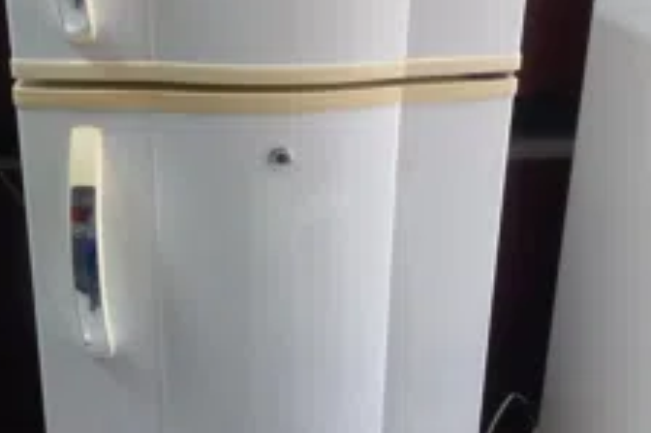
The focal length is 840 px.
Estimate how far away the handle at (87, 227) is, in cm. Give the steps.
Edges: (83, 126), (93, 352)
Real size ≈ 26.6 cm
Apparent size = √((93 - 83)² + (352 - 126)²) = 226 px
Depth = focal length × real size / apparent size = 840 × 26.6 / 226 = 98.9 cm
